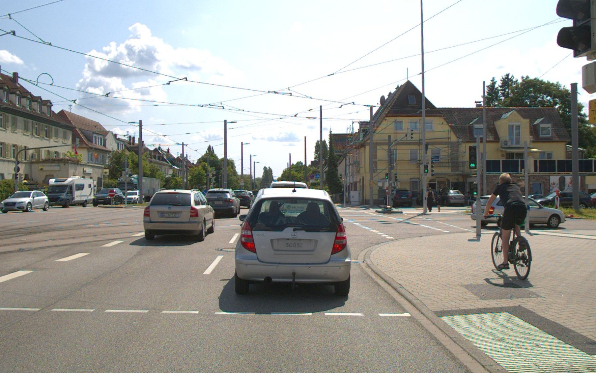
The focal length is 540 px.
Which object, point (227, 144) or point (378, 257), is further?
point (227, 144)

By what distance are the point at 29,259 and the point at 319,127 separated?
52.5m

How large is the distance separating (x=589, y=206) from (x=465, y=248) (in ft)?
93.3

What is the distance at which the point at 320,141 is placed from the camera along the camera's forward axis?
206 feet

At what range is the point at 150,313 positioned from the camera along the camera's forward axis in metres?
6.86

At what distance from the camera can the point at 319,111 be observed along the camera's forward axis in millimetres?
62929

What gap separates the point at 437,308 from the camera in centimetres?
743

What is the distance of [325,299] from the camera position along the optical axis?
788 centimetres

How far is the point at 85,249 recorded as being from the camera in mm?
13598

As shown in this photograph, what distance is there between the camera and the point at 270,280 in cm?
791

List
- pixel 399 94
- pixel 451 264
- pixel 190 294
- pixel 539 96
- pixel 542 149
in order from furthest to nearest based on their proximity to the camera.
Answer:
pixel 539 96, pixel 399 94, pixel 542 149, pixel 451 264, pixel 190 294

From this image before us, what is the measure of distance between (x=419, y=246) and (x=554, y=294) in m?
7.78

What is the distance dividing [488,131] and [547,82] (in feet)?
85.9

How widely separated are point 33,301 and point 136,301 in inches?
54.8

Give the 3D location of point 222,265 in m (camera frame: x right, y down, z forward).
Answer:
(-1.57, 1.56, 11.32)

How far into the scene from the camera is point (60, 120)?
75.7 m

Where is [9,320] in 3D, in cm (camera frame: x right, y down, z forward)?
(-335, 148, 632)

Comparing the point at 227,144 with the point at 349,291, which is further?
the point at 227,144

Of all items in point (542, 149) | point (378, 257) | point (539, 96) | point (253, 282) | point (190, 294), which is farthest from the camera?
point (539, 96)

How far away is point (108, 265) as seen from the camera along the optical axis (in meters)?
11.1

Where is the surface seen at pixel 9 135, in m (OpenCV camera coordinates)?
(-31.89, -5.37, 59.94)

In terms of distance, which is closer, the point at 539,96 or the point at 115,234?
the point at 115,234

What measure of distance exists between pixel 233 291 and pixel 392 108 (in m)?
51.2
